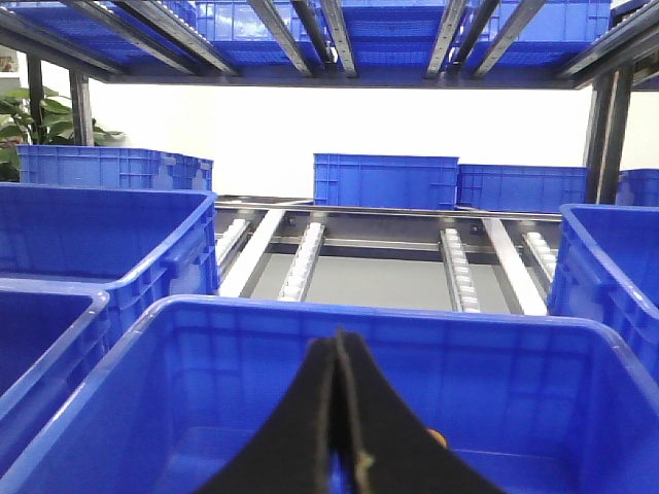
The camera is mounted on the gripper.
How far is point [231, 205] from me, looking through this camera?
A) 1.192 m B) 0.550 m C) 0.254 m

A

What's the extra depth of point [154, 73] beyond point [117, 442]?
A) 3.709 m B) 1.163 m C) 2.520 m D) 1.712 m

D

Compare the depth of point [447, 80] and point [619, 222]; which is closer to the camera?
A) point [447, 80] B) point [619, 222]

B

